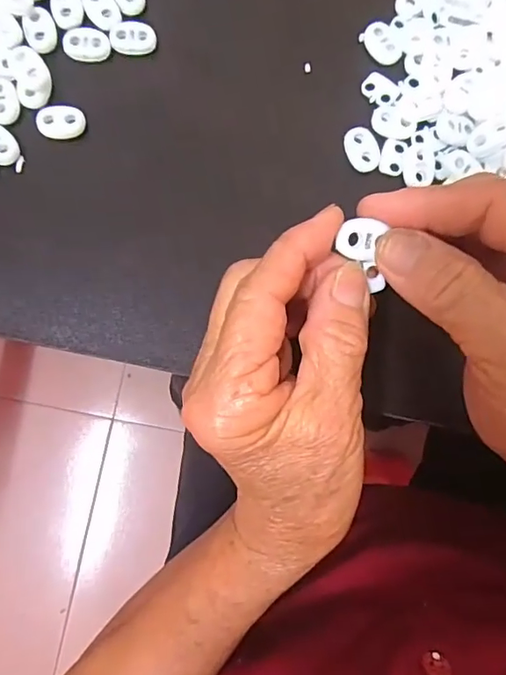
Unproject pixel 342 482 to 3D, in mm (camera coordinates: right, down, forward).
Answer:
(31, 51, 176)

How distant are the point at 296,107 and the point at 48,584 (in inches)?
71.08

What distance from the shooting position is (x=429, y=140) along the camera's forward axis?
0.251 m

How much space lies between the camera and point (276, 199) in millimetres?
250

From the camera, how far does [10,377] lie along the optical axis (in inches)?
38.00

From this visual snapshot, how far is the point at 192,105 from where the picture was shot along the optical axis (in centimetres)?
25.3

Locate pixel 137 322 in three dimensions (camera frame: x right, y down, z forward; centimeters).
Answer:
(-5.4, -0.7, 23.3)

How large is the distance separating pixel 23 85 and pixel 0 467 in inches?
40.45

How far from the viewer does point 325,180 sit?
0.827 feet

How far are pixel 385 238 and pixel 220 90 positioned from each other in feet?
0.448

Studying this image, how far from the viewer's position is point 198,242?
24.2 centimetres

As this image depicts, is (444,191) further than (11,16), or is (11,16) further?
(11,16)

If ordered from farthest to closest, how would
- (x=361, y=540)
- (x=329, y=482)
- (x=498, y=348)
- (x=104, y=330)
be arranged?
(x=361, y=540)
(x=104, y=330)
(x=329, y=482)
(x=498, y=348)

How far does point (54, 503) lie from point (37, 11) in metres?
1.633

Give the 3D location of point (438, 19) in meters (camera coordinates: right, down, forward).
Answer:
(0.095, -0.162, 0.256)

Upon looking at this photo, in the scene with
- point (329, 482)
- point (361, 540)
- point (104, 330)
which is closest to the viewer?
point (329, 482)

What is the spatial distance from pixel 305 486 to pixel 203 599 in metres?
0.081

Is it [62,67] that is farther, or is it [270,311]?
[62,67]

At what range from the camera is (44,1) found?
0.817 feet

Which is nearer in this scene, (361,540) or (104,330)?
(104,330)

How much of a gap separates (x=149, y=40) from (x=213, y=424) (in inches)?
7.95

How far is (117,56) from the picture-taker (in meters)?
0.252

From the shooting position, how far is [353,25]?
26.0 cm
